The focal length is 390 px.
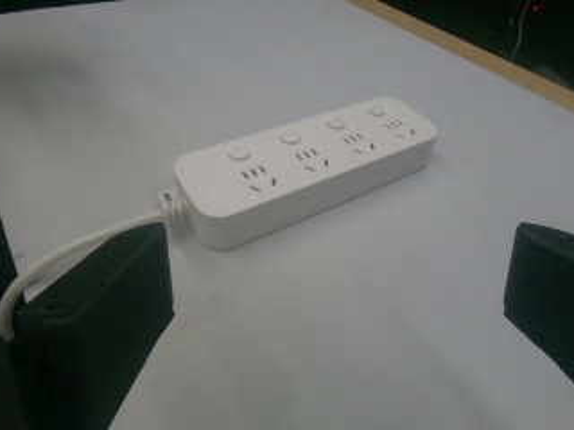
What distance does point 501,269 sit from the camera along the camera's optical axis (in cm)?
25.9

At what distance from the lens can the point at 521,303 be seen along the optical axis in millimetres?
89

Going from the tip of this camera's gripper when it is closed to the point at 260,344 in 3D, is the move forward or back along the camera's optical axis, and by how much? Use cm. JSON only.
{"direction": "forward", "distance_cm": 10.0}

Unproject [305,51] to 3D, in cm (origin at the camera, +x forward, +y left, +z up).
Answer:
(47.5, -2.3, 20.1)

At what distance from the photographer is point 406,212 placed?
0.291m

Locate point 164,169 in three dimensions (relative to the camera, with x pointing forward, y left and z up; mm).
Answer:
(306, 96, 36)

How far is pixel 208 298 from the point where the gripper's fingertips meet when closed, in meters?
0.137

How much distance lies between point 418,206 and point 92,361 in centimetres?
27.0

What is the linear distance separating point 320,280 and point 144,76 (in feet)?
0.981

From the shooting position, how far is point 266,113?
14.59 inches

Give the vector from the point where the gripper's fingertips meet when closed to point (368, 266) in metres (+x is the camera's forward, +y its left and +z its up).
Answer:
(0.142, -0.043, -0.027)

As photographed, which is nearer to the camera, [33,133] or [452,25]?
[33,133]

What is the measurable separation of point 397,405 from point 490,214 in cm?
17.4

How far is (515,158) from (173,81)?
34.0 centimetres

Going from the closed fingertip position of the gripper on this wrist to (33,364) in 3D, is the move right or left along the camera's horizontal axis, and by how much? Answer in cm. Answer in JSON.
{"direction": "left", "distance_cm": 4.7}

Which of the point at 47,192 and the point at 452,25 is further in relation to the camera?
the point at 452,25

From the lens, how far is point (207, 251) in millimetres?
253

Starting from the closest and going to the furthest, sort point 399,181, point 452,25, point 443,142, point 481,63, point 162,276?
point 162,276
point 399,181
point 443,142
point 481,63
point 452,25

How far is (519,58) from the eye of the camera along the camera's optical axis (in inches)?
71.73

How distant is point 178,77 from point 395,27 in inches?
12.86

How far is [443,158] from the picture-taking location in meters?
0.342

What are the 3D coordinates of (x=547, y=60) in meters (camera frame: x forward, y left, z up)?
(1.693, -1.156, 0.687)

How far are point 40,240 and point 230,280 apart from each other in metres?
0.125

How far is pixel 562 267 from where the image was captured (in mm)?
77

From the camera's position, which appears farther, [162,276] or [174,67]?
[174,67]

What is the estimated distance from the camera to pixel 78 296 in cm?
6.4

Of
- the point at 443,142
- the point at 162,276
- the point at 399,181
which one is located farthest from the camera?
the point at 443,142
